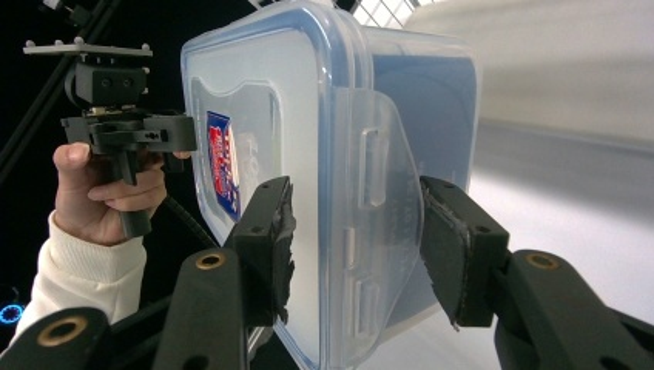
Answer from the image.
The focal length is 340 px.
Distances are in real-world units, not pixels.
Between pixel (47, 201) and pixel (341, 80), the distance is 1266 millimeters.
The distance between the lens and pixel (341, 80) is 73 millimeters.
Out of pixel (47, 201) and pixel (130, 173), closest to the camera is pixel (130, 173).
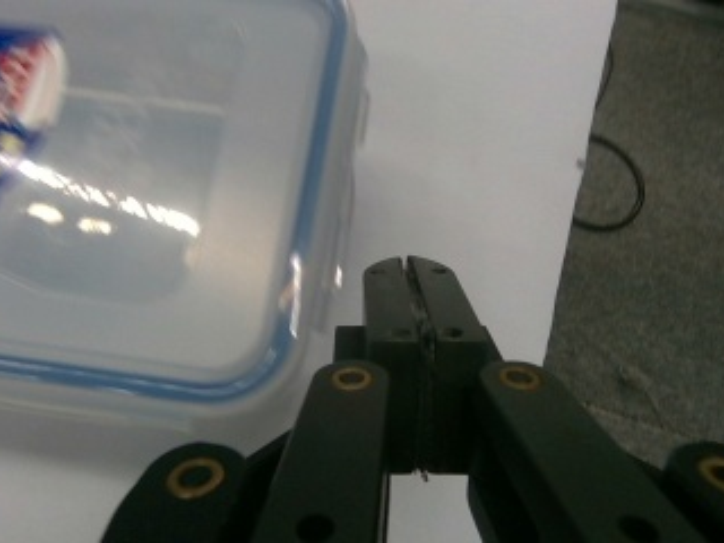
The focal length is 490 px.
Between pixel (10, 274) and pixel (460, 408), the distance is 181 millimeters.
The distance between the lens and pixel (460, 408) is 79 millimeters.
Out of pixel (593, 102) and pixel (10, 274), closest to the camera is pixel (10, 274).
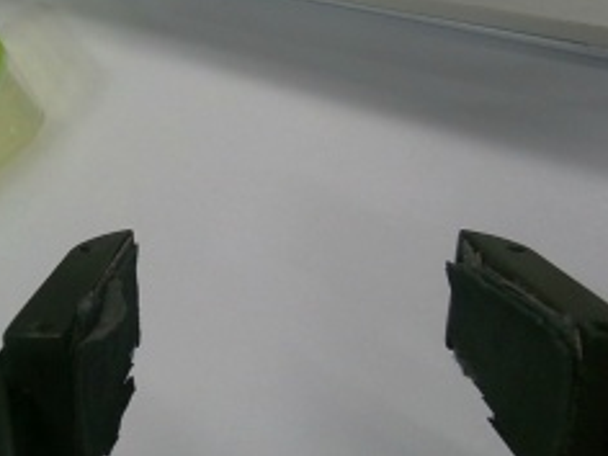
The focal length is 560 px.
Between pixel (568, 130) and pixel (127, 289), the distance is 178 millimeters.
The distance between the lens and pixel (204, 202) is 252 millimeters.
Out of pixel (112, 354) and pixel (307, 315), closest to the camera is pixel (112, 354).
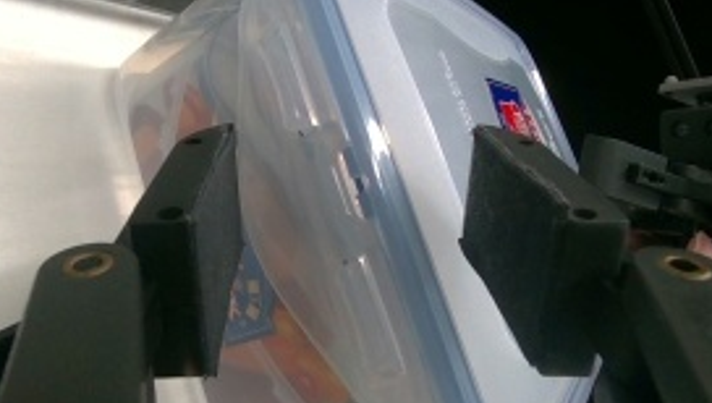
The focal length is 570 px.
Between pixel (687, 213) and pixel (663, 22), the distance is 1046 millimeters.
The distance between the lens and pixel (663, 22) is 1144 millimeters.
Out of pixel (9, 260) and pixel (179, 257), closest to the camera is pixel (179, 257).
